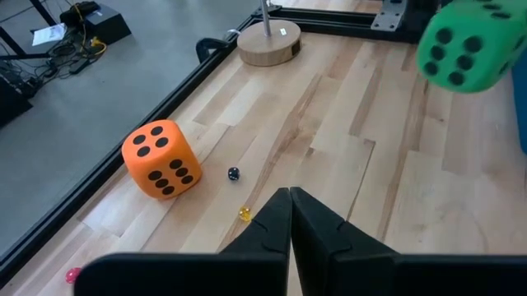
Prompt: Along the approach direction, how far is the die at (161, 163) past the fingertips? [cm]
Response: 21.0

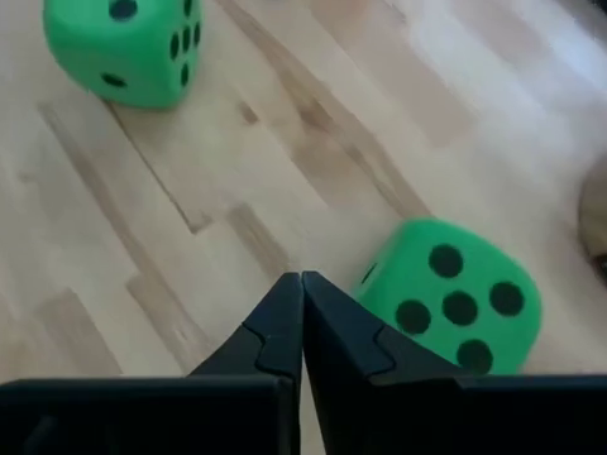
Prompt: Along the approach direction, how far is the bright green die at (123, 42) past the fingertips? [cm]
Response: 16.3

